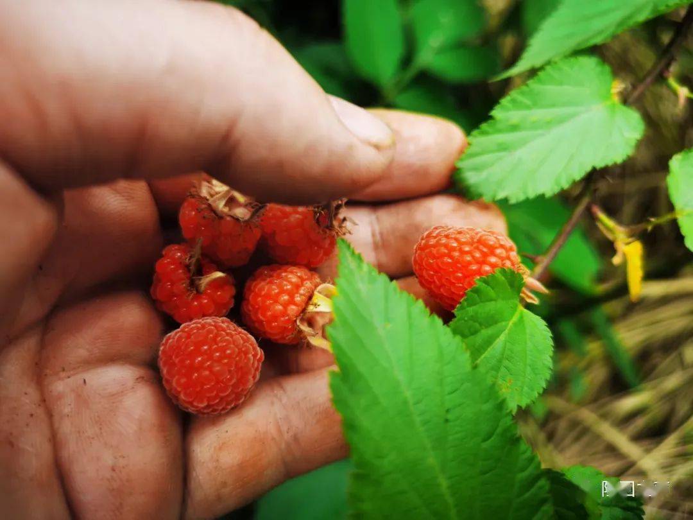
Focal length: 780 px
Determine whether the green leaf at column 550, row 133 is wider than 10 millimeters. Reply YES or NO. YES
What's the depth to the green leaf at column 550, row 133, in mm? 157 millimeters
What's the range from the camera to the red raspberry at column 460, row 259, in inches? 6 inches
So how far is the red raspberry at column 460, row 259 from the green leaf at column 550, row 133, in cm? 3 centimeters
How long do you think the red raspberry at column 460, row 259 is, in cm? 2 centimeters
